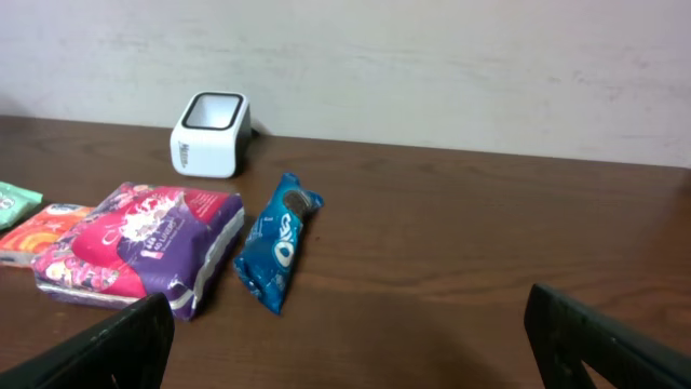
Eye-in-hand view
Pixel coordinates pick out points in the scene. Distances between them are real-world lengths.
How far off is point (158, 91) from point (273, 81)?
20.2 cm

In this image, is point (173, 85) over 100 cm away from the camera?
no

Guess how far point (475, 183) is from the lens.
50.1 cm

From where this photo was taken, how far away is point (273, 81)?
56.4 cm

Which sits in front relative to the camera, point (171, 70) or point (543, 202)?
point (543, 202)

